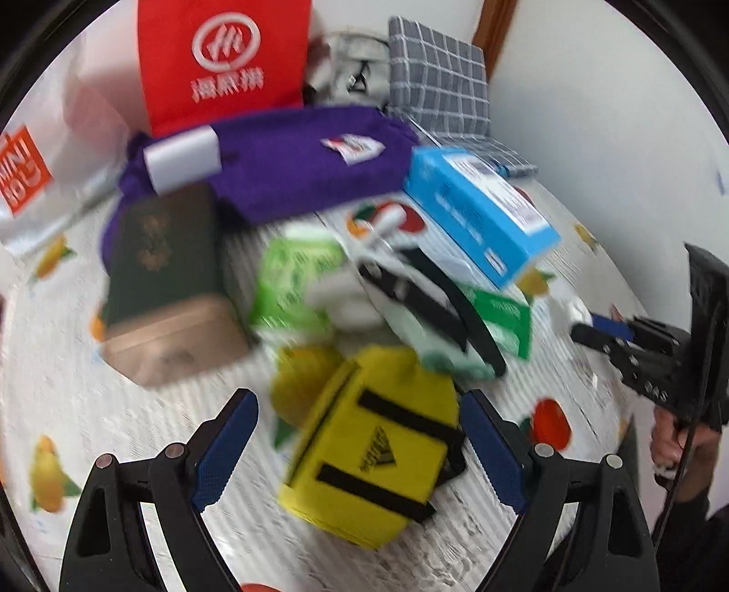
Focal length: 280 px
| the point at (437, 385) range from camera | 151 mm |
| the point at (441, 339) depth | 177 mm |
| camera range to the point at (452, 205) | 242 mm |
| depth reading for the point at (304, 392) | 167 mm |
